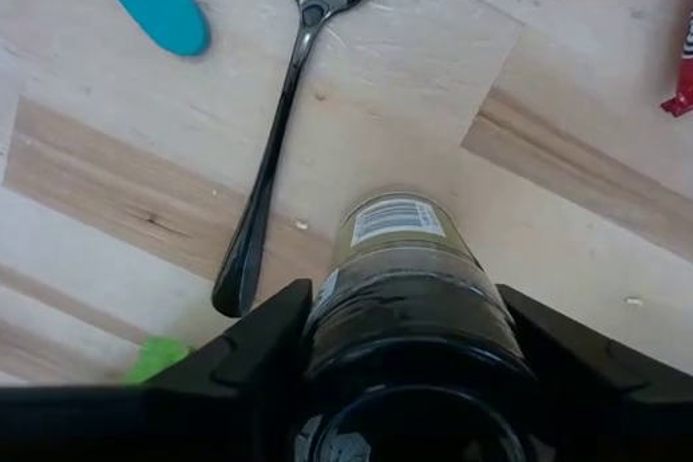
1. Give the along-axis distance from the fingertip plane to the black spoon near column 273, row 143. (Unit: cm) Number only.
6.0
2. In the left-right direction, how far is the black spoon near column 273, row 143 from the fingers? (Unit: cm)
left: 4.2
3. I'd like the distance from the camera to the dark-lidded jar near column 404, row 285. (Unit: cm) Number only.
7.5
